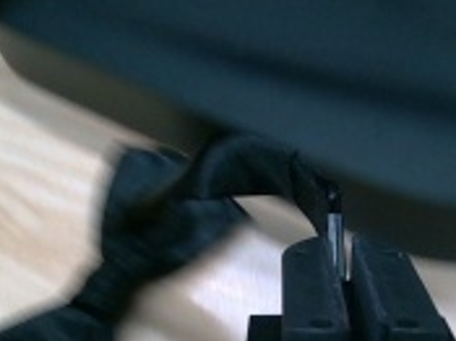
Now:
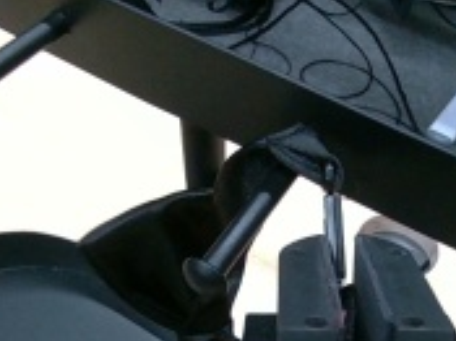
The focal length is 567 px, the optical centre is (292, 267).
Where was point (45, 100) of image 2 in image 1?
out of view
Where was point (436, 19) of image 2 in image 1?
out of view
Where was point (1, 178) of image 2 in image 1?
out of view
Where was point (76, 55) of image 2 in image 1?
out of view
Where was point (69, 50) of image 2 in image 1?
out of view
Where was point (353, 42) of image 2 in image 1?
out of view
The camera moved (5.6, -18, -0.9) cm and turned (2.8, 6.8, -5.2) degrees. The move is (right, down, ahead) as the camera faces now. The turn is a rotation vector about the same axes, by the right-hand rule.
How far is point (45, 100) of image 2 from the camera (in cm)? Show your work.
In image 1: out of view, so can't triangulate
Depth by eye: about 38.9 cm
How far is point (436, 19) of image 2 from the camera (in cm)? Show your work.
In image 1: out of view, so can't triangulate
Depth by eye: about 168.3 cm
